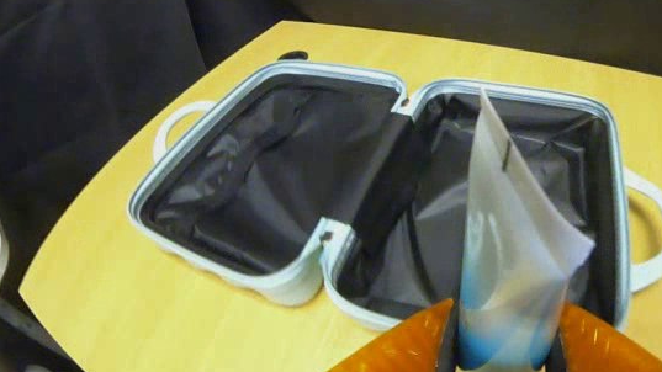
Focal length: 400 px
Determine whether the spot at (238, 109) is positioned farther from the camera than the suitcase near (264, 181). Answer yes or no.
yes
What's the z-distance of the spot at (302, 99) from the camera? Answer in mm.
483
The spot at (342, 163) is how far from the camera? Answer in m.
0.390
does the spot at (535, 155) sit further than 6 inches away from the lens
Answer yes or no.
yes
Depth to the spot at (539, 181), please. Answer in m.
0.351
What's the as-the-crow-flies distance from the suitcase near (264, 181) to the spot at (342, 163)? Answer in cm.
8.2
